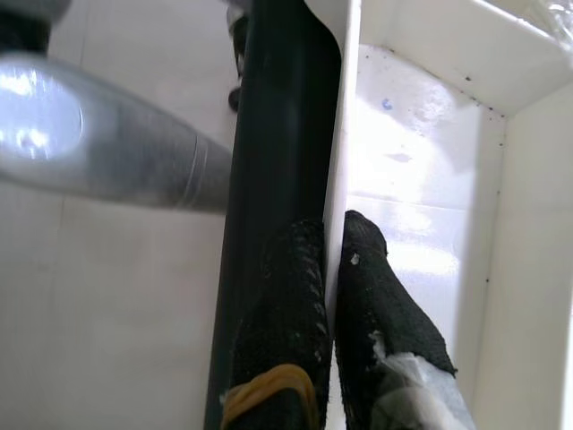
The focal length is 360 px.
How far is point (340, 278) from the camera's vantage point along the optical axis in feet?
0.23

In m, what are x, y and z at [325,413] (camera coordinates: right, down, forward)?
(0.007, 0.035, 0.060)

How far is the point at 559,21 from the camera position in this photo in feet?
0.53

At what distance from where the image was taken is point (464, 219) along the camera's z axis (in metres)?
0.18

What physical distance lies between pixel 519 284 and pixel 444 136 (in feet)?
0.27

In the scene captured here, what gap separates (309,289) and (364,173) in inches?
4.47

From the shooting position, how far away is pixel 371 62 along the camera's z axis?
17.6cm

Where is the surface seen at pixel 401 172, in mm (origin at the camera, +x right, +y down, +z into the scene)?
(56, -18, 172)

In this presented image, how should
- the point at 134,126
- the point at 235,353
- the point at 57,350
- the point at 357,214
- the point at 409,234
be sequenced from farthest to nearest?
1. the point at 57,350
2. the point at 134,126
3. the point at 409,234
4. the point at 357,214
5. the point at 235,353

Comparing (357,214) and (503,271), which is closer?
(357,214)

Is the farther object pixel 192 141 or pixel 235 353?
pixel 192 141

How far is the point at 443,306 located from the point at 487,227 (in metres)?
0.05

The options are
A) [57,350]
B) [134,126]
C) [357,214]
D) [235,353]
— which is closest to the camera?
[235,353]

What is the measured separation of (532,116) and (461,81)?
4.2cm

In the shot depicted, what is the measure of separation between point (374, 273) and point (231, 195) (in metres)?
0.10

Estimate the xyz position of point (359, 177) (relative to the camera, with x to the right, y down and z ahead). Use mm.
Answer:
(34, -15, 165)

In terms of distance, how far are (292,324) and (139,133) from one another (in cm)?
26.3

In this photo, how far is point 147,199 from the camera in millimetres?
314

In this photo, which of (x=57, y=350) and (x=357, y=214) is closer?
(x=357, y=214)

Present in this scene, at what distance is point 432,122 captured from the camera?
0.18 meters

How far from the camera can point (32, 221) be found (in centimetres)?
83.3

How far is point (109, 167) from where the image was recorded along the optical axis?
26.7cm

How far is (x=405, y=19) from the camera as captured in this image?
0.16 m
